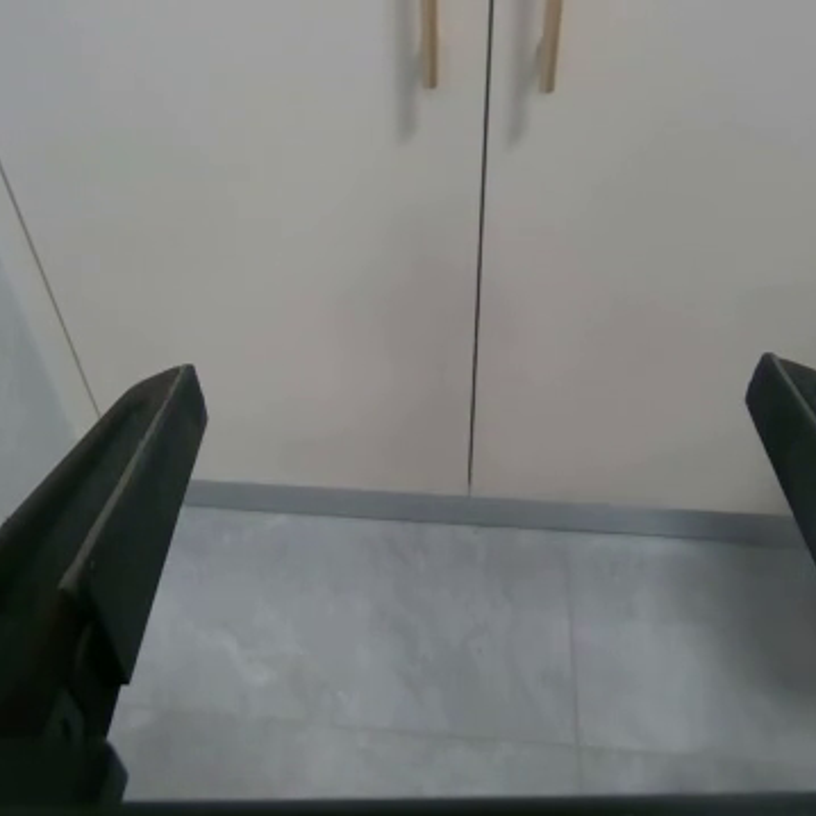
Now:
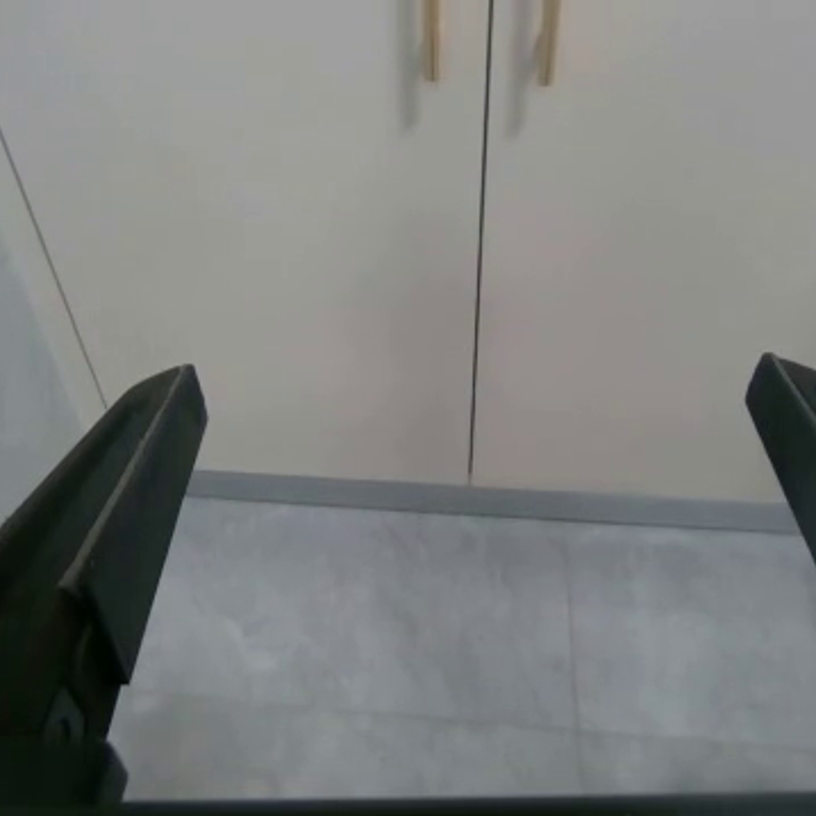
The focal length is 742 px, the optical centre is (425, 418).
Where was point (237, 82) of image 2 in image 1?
[231, 87]
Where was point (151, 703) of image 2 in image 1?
[145, 718]
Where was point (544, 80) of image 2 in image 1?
[546, 87]
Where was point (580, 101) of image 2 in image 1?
[583, 106]
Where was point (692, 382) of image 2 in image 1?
[696, 392]
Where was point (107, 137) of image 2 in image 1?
[98, 143]
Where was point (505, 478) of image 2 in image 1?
[506, 488]
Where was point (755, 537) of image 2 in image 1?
[762, 548]
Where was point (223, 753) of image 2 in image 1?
[219, 770]
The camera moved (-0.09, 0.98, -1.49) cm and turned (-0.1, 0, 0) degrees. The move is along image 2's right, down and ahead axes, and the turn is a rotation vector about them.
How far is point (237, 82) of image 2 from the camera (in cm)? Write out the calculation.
Same point in image 1: (231, 87)
Lens distortion: small
With the camera's turn undone = (231, 87) rotated by (0.1, 0, 0) degrees = (231, 85)
Disparity in x = 231 - 237 = -6 px, too small to triangulate
Depth ≈ 57.3 cm
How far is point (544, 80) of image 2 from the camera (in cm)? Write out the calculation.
Same point in image 1: (546, 87)
Lens distortion: small
With the camera's turn undone = (546, 87) rotated by (0.1, 0, 0) degrees = (546, 85)
Disparity in y = 85 - 80 = 5 px, too small to triangulate
Depth ≈ 52.7 cm
